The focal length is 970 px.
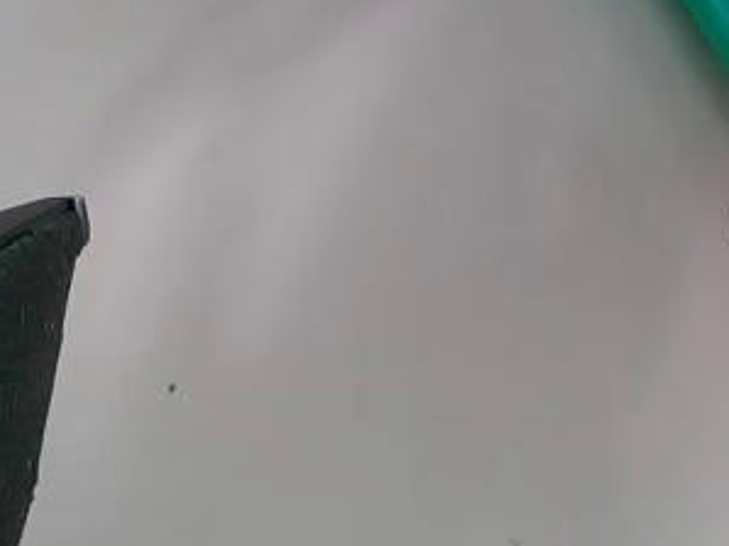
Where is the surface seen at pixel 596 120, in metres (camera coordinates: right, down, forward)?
(0.058, -0.038, 0.238)

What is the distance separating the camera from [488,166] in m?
0.23

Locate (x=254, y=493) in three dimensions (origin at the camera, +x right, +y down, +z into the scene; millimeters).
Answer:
(-20, 41, 186)

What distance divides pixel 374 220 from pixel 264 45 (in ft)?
0.19

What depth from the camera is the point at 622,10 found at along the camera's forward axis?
0.26 m

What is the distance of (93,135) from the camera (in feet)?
0.73

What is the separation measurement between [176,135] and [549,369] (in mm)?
100

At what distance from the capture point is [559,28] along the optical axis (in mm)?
252

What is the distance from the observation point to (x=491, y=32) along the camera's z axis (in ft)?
0.82

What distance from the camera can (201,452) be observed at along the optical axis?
7.46 inches

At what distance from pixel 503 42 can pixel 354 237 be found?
0.07 metres

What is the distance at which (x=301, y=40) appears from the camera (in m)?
0.24

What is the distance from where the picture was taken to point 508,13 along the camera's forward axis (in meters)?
0.25

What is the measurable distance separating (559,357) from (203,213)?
0.273 ft

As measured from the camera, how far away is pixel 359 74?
0.782ft

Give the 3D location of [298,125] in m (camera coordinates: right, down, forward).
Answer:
(-0.016, -0.036, 0.229)

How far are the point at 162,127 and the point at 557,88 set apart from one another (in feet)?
0.33

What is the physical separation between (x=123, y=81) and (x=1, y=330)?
0.521 feet
